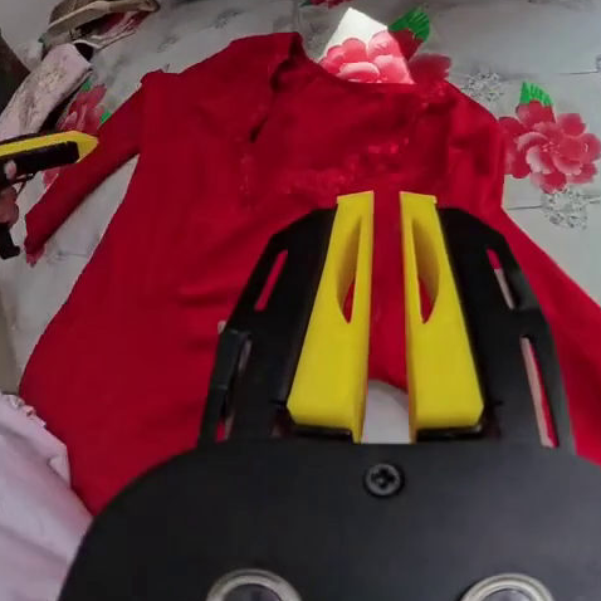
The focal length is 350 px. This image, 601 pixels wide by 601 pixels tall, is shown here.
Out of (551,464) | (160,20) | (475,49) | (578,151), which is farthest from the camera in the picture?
(160,20)

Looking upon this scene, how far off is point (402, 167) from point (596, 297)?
17.7 cm

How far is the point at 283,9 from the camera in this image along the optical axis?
1.222ft

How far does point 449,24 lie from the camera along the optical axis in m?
0.260

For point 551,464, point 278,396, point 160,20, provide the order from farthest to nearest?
point 160,20 > point 278,396 > point 551,464

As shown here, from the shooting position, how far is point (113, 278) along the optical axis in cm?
38.8

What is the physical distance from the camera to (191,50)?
0.440 metres

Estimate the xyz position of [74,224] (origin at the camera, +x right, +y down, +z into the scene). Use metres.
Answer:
(-0.344, -0.091, 0.476)

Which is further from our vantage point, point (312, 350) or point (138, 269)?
point (138, 269)

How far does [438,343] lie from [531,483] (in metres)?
0.034

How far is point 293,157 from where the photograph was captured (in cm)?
30.4

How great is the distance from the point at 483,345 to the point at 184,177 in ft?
1.202

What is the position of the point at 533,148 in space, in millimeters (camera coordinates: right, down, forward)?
(181, -110, 214)

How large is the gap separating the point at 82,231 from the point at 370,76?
17.30 inches

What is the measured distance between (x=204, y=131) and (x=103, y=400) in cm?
31.9

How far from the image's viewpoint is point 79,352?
398 millimetres

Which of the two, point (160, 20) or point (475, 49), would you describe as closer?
point (475, 49)

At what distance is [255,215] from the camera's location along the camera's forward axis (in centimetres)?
31.1

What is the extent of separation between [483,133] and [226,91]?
292 mm

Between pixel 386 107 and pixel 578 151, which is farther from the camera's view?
pixel 386 107

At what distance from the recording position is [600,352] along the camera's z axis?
17.2cm

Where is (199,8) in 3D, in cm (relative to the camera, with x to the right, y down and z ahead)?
(-20.9, -49.3, 47.2)

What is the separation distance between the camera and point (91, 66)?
1.916 feet
